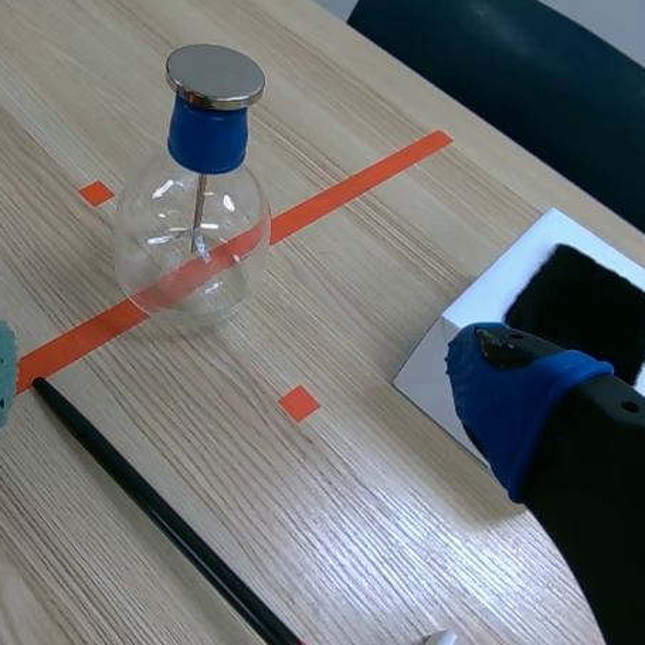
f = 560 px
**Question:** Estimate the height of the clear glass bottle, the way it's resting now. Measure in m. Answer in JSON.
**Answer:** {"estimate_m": 0.155}

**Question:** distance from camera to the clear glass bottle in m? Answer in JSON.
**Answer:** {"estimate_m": 0.295}

